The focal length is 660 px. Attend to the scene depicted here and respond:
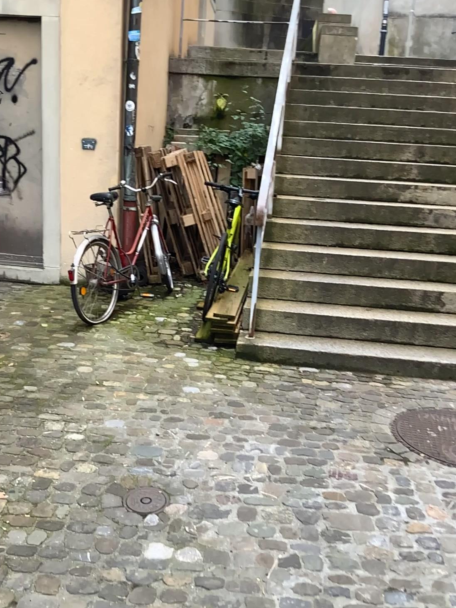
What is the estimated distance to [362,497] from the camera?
2800 millimetres

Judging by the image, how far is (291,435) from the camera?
3.34m

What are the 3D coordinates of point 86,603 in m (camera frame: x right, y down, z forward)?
(-0.46, 0.97, 2.10)

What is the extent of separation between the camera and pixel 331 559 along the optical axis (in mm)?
2376

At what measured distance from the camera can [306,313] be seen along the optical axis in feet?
15.3

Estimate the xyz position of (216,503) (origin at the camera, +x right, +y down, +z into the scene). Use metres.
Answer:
(-0.05, 0.82, 2.69)

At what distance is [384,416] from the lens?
366 centimetres

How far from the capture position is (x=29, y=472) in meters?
2.84

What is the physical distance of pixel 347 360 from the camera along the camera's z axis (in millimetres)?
4391

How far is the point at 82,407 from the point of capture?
138 inches

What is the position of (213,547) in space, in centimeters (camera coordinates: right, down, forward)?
(-5, 90, 242)

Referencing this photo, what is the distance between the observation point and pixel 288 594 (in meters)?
2.19

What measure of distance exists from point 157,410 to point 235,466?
27.1 inches

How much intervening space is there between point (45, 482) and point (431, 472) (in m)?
1.74

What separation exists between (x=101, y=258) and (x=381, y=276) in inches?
82.4
